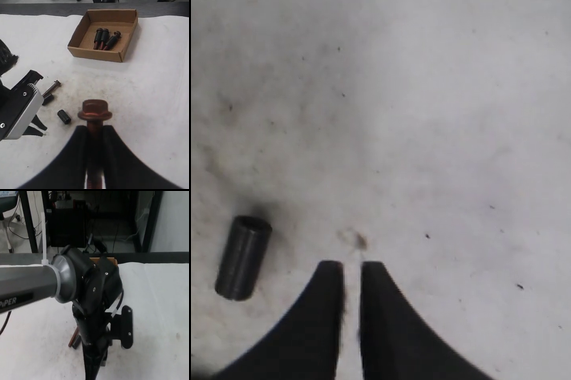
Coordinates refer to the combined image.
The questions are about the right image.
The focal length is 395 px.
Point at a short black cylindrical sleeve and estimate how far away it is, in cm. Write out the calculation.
Pixel: (244, 257)
Endpoints: (229, 299), (254, 217)
Span in pixels = √((254 − 229)² + (299 − 217)²) = 86 px
Physical span ≈ 3.8 cm
Distance = focal length × physical span ÷ span in pixels = 395 × 3.8 ÷ 86 = 17.5 cm
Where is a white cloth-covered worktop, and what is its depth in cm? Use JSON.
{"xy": [463, 121], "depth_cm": 17.6}
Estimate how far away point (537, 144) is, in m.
0.176
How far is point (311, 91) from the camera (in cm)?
17.7
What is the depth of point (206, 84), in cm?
18.0
